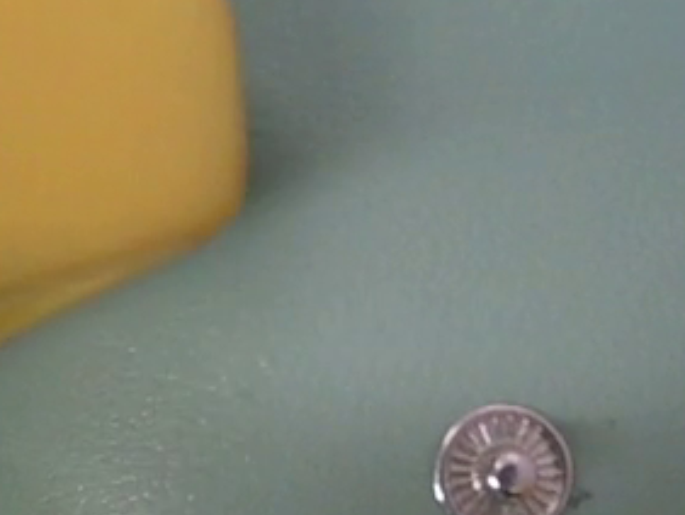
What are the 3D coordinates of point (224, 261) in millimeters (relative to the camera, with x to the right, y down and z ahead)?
(-8, 0, 65)

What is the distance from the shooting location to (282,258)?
0.07 meters

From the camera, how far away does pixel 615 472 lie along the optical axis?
62mm

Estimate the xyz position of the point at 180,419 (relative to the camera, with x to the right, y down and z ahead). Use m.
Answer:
(-0.011, 0.011, 0.064)

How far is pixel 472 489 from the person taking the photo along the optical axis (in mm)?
62

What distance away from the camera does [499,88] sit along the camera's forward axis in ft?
0.21

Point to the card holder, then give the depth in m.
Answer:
(392, 394), 0.063 m

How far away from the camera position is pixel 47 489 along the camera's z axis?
6.5 centimetres

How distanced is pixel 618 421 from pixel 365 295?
0.02 m

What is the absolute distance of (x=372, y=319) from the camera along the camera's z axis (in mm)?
64

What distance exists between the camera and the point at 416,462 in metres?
0.06

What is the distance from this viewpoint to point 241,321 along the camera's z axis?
0.212 feet

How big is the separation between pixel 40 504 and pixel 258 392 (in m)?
0.02
